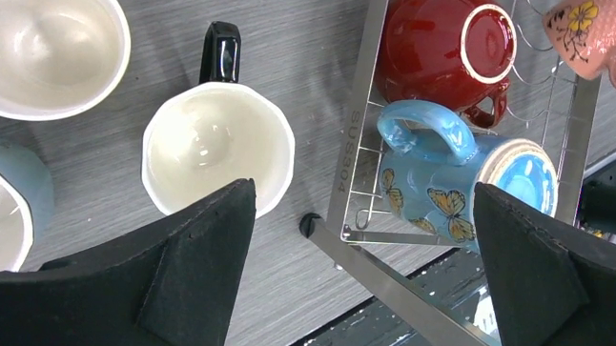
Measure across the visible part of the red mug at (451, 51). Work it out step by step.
Actual span ≈ 9.9 cm
Edges: (381, 37), (512, 63)
Span in the image = √((512 - 381)² + (63 - 37)²) = 134 px
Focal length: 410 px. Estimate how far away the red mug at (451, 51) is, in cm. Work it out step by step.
Depth = focal length · actual span / span in the image = 410 · 9.9 / 134 = 30.3 cm
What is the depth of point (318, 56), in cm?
36.8
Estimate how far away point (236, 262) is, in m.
0.13
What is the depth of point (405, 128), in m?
0.32
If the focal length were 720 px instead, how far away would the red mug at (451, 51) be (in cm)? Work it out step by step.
Depth = focal length · actual span / span in the image = 720 · 9.9 / 134 = 53.2 cm
